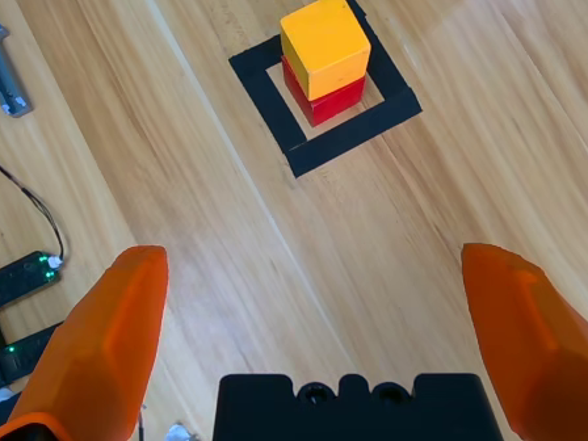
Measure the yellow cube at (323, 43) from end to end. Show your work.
Physical size: about 5.0 cm
Opposite edges: (305, 6), (344, 84)
Size in the image = sqrt((344 - 305)^2 + (84 - 6)^2) = 87 px
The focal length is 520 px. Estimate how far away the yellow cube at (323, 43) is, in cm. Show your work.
Depth = focal length * physical size / size in the image = 520 * 5.0 / 87 = 29.9 cm
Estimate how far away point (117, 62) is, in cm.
37.6
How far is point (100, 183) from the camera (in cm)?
36.5
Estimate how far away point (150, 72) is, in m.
0.374
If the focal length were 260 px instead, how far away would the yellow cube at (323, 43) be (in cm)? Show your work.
Depth = focal length * physical size / size in the image = 260 * 5.0 / 87 = 14.9 cm
